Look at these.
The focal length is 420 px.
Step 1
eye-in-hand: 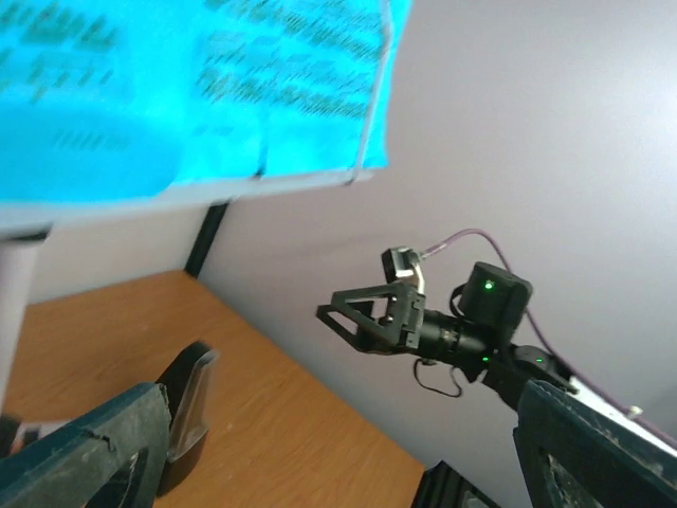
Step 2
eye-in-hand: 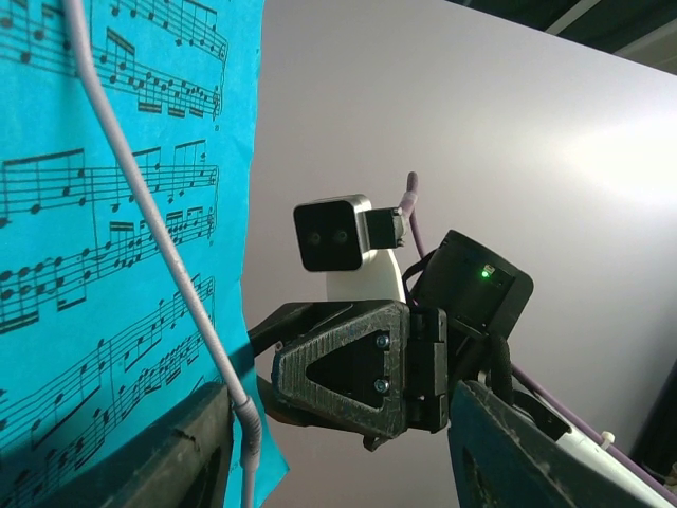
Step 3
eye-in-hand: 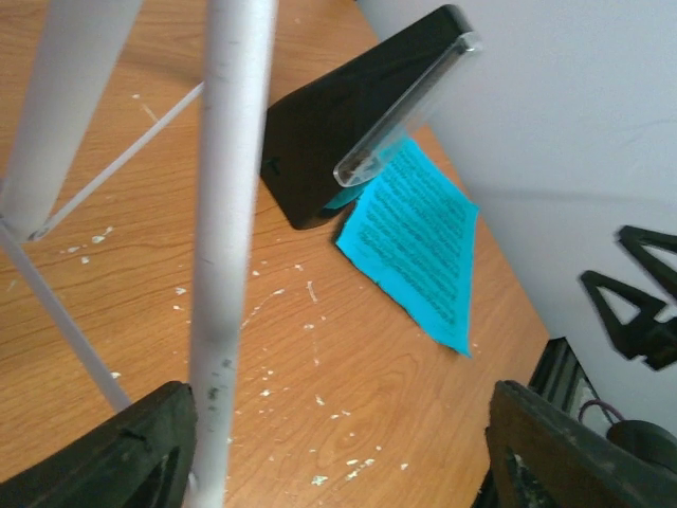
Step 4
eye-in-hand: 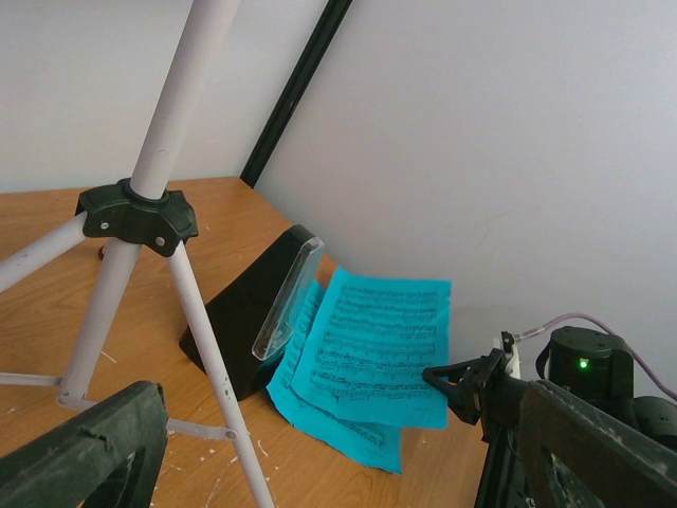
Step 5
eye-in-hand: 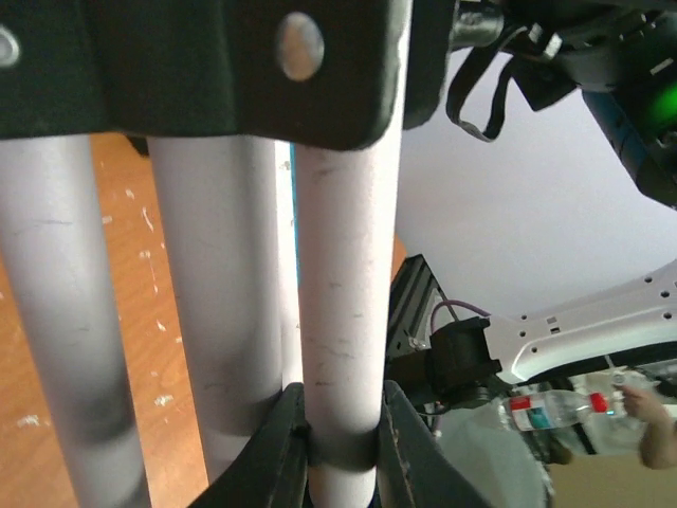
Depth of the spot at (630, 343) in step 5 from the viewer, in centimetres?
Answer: Approximately 35.5 cm
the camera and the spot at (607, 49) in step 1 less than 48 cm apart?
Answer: No
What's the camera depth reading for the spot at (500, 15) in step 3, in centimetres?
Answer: Approximately 63.0 cm
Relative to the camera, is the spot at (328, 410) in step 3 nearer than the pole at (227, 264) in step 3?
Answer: No
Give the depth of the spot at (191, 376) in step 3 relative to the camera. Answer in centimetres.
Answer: Approximately 11.1 cm
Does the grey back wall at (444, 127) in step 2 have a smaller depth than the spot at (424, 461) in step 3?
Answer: No
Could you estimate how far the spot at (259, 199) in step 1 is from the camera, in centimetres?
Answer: Approximately 94.0 cm
